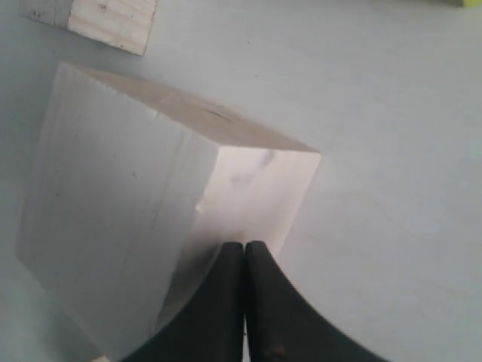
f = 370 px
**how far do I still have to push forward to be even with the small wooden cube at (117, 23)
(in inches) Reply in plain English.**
4.6 in along the approach axis.

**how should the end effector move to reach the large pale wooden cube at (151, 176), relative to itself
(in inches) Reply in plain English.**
The move is 1.1 in to the left, 1.3 in up and 0.1 in forward.

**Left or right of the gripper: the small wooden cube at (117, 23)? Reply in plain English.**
Left, as far as I can tell.

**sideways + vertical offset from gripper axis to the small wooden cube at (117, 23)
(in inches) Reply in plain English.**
To line the gripper up with the small wooden cube at (117, 23) in its own frame, it should move 2.6 in to the left and 3.0 in up.

